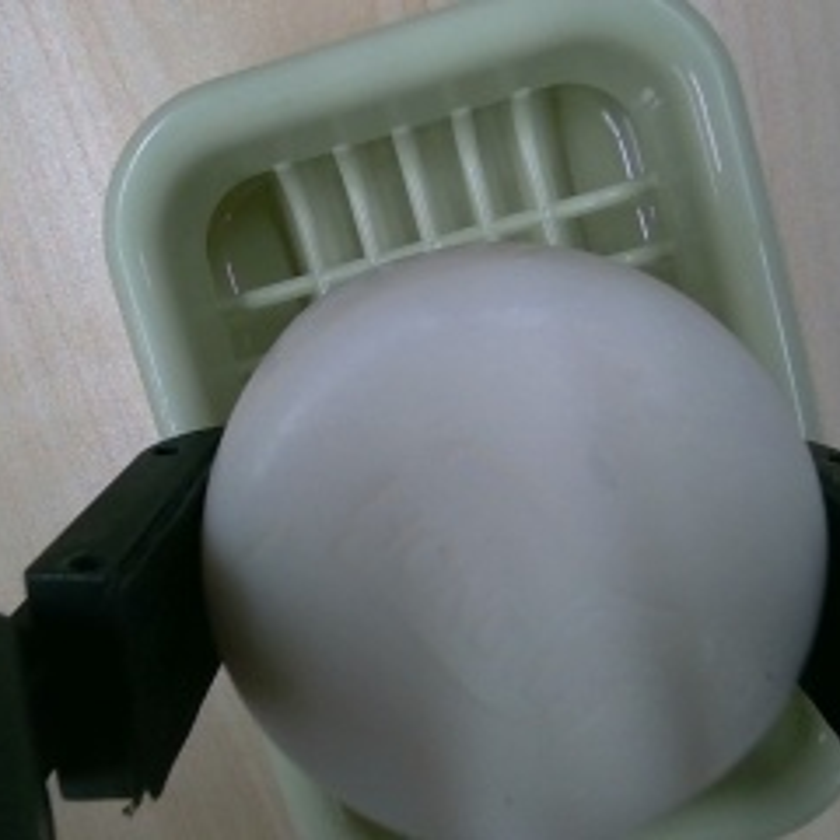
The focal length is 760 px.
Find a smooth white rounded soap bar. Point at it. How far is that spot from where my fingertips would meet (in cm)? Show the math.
Where the fingertips would meet: at (475, 464), depth ≈ 11.2 cm
Smooth white rounded soap bar: at (516, 509), depth ≈ 6.4 cm
Ahead = object depth - fingertip depth = 6.4 - 11.2 = -4.8 cm
Right of the fingertips ≈ 0.0 cm
Down from the fingertips ≈ 0.1 cm
Distance = sqrt(ahead^2 + right^2 + down^2) = sqrt((-4.8)^2 + 0.0^2 + 0.1^2) = 4.8 cm
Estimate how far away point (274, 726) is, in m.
0.07
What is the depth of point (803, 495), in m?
0.07
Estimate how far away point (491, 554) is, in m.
0.07
